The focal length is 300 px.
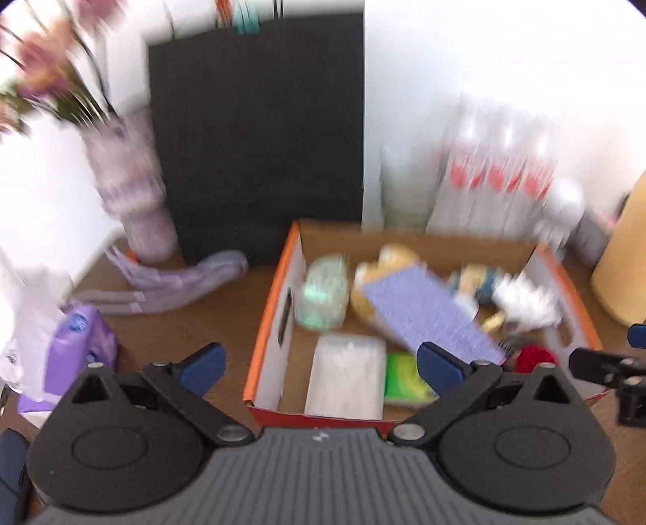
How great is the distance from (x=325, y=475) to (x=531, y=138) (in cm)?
46.8

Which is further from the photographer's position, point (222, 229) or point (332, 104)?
point (222, 229)

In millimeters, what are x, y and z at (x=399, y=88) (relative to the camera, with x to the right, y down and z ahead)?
(102, -242, 338)

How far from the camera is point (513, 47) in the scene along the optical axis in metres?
0.263

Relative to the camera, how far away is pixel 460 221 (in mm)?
404

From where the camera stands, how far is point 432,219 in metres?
0.416

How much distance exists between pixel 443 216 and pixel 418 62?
0.728 ft

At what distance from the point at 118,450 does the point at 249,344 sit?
0.276m

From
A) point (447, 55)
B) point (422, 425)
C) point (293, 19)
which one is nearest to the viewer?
point (422, 425)

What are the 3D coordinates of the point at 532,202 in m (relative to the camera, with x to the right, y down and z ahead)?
(0.316, -0.103, 0.364)

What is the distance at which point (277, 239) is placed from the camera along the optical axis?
38.0 centimetres

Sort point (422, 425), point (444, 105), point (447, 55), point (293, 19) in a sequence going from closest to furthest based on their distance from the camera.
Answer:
point (422, 425)
point (293, 19)
point (447, 55)
point (444, 105)

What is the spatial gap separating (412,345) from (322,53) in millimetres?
278

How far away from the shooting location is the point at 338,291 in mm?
302

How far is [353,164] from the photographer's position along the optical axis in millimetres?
307

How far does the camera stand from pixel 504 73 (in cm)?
29.4

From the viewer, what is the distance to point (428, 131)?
0.375 metres

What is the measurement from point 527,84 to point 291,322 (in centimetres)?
45.8

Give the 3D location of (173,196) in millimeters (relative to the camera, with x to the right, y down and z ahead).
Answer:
(-194, -96, 350)

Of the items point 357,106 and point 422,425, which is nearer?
point 422,425

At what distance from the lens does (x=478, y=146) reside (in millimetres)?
334

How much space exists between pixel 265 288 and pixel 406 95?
319mm

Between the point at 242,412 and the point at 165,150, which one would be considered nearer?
the point at 242,412
